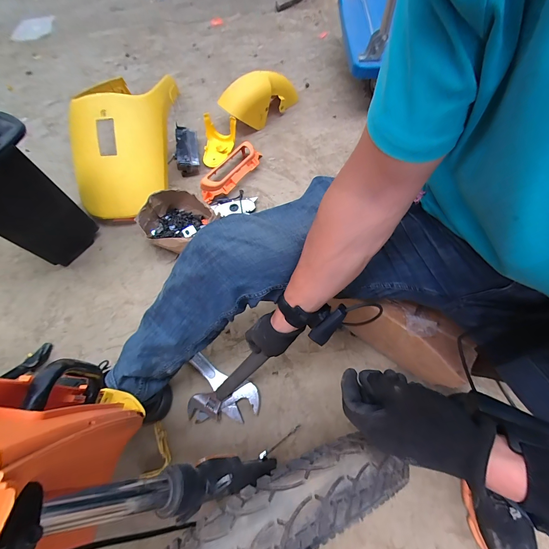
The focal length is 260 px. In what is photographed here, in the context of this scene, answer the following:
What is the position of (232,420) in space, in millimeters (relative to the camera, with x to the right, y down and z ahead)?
(-93, 323, 586)

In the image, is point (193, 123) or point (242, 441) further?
point (193, 123)

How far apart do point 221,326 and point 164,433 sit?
31.3 cm

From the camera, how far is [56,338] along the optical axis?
69.1cm

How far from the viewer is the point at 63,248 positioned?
2.418 feet

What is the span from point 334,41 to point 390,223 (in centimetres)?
142.9

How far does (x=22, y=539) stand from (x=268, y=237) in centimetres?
33.0

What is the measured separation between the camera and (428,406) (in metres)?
0.24

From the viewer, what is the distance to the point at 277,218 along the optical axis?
1.250 feet

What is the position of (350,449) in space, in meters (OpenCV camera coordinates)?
(0.083, 0.191, 0.291)

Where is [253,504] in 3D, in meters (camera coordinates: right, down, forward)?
(-0.020, 0.214, 0.249)

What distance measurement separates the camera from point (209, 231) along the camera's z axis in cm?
38.0

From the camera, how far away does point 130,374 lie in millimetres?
485

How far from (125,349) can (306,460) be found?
41.6 centimetres

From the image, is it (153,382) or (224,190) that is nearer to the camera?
(153,382)

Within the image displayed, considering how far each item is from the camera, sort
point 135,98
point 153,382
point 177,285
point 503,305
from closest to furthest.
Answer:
point 503,305 → point 177,285 → point 153,382 → point 135,98

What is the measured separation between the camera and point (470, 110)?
0.623 ft

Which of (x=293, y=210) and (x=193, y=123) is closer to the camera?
(x=293, y=210)

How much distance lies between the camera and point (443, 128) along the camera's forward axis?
0.20 meters

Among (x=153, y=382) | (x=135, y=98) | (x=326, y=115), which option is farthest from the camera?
(x=326, y=115)

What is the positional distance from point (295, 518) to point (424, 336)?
33.5cm

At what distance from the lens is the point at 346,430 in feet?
1.87

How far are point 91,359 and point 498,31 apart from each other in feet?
2.82
